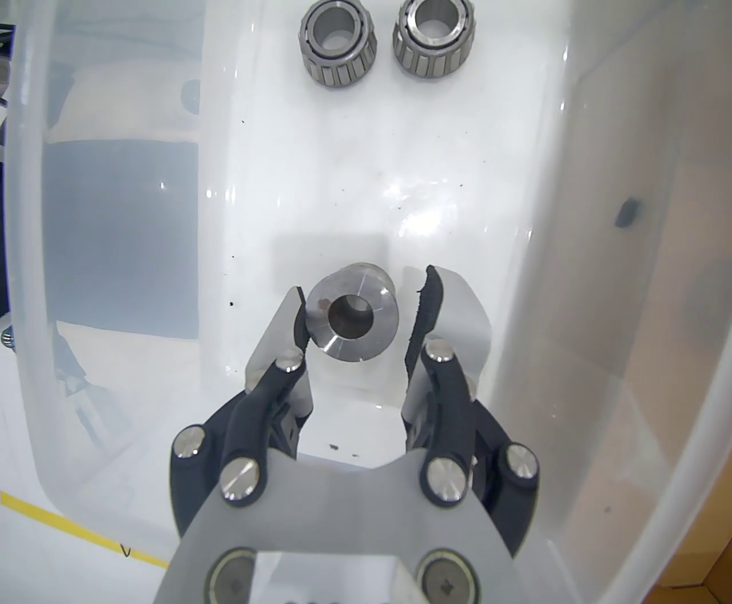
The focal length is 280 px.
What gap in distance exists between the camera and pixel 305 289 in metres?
0.163

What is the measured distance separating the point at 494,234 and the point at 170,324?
0.209 m

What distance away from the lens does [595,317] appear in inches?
3.90

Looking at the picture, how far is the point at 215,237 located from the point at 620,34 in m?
0.217

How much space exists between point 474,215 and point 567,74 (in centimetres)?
8.0

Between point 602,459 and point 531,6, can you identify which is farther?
point 531,6

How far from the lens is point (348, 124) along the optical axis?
143mm

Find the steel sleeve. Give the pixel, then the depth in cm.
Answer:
[350,321], 11.6 cm

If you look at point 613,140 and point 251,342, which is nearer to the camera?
point 613,140

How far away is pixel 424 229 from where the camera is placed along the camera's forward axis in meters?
0.147

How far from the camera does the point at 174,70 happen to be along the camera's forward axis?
0.149m

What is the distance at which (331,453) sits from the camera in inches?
7.12

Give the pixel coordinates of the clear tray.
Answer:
[577, 298]

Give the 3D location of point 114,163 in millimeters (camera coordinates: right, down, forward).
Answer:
(-154, -82, 167)

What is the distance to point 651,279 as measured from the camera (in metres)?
0.077

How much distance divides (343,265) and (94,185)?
0.572ft

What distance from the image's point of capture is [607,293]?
0.094 m

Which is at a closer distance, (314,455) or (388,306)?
(388,306)

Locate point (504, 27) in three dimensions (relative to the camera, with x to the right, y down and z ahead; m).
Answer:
(0.074, -0.131, 0.123)
